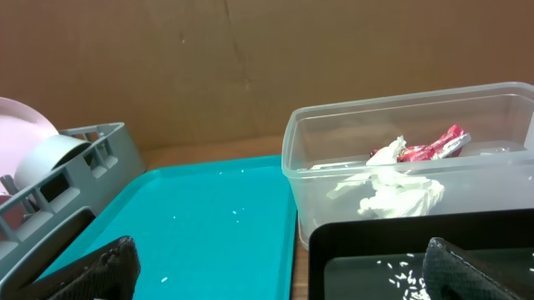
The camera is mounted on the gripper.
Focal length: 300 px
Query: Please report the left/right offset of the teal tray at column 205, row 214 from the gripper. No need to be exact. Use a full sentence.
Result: The horizontal offset in the image from the tool tip to the teal tray at column 205, row 214 is 11 centimeters to the left.
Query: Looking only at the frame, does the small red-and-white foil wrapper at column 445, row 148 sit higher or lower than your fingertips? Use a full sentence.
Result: In the frame, the small red-and-white foil wrapper at column 445, row 148 appears higher than the fingertips.
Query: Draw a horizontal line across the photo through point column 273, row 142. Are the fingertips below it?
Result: Yes.
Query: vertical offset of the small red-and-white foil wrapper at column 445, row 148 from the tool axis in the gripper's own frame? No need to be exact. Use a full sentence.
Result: For the arm to point straight at the small red-and-white foil wrapper at column 445, row 148, its up/down shift in the end effector's frame is 10 centimeters down.
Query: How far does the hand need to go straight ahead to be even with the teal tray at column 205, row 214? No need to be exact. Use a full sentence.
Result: In the pointing direction, the distance still to close between the jaws and the teal tray at column 205, row 214 is 28 centimeters.
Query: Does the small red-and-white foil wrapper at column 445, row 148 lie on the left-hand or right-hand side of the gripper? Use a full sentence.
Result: Compared with the jaws, the small red-and-white foil wrapper at column 445, row 148 is off to the right.
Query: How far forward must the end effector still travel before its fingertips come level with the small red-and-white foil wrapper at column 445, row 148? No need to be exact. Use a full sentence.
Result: Only counting the approach direction, the small red-and-white foil wrapper at column 445, row 148 is forward of the fingertip plane by 30 centimeters.
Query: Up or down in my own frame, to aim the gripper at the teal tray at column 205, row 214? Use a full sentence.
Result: In the end effector's frame, pointing straight at the teal tray at column 205, row 214 requires the gripper to move down.
